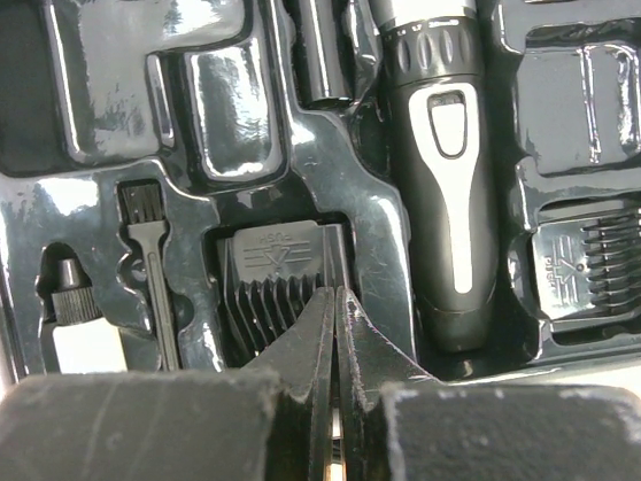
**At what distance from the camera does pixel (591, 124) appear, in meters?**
Pixel (591, 124) sits about 0.163 m away.

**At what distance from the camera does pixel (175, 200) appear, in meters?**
Pixel (175, 200) sits about 0.157 m away.

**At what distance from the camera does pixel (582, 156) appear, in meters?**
Pixel (582, 156) sits about 0.163 m away.

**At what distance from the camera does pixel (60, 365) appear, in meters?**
Pixel (60, 365) sits about 0.162 m away.

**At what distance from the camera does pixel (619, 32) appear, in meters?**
Pixel (619, 32) sits about 0.157 m away.

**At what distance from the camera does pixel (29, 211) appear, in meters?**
Pixel (29, 211) sits about 0.155 m away.

